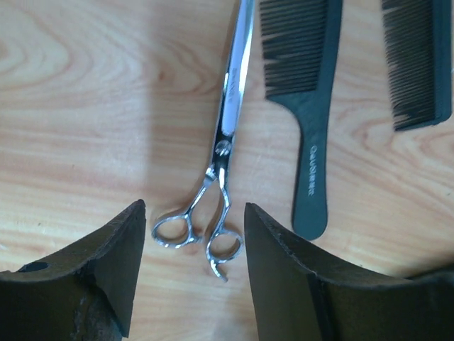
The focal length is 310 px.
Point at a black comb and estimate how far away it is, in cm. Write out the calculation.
Location: (416, 20)
Endpoints: (388, 65), (451, 65)
Apparent size = 451 - 388 = 63 px
True size ≈ 2.9 cm
Depth = focal length × true size / apparent size = 310 × 2.9 / 63 = 14.3 cm
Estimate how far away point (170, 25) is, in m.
0.139
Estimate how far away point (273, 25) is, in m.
0.138
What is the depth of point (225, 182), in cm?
17.5
